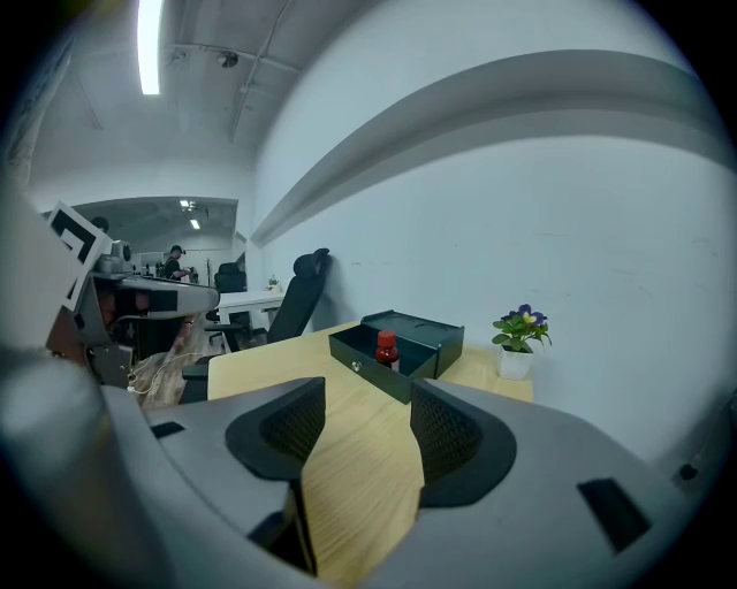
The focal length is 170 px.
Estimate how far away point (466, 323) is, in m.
0.485
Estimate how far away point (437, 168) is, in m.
0.484
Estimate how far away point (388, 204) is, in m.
0.648
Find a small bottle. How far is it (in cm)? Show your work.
Location: (387, 354)
Endpoints: (387, 330), (387, 366)
Size in pixels = 366 − 330 = 36 px
Real size ≈ 6.5 cm
Distance = focal length × real size ÷ size in pixels = 170 × 6.5 ÷ 36 = 30.7 cm
